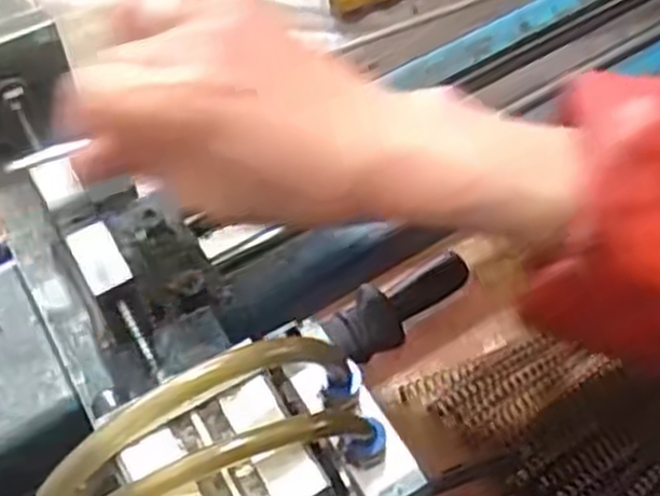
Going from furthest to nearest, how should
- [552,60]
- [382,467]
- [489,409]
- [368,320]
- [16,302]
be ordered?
[552,60] > [489,409] > [16,302] > [368,320] > [382,467]

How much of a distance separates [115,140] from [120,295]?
0.058 metres

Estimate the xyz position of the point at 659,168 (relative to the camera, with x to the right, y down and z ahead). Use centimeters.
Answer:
(10.6, -2.5, 27.0)

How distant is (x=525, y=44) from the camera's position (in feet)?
1.484

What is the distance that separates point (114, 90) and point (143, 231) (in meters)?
0.099

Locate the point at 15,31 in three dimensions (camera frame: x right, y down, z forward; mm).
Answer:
(-132, -90, 345)

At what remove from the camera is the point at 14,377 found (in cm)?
35.1

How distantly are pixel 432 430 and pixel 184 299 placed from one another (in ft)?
0.503

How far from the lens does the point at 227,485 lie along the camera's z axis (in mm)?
252

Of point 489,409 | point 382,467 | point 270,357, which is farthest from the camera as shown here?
point 489,409

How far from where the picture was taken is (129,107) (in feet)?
0.947

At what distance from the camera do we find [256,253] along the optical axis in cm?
37.6

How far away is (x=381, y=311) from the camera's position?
33.1cm

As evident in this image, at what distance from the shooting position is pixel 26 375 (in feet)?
1.154

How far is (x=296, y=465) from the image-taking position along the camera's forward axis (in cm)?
25.5

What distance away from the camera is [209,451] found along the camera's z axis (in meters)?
0.257

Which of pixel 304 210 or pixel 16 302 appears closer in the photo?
pixel 304 210

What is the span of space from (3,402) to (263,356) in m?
0.145

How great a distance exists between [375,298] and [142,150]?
4.23 inches

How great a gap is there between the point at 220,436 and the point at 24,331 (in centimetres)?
14.1

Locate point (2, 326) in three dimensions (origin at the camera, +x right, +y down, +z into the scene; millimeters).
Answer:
(-141, 34, 360)

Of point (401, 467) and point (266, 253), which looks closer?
point (401, 467)

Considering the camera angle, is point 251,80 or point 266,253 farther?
point 266,253
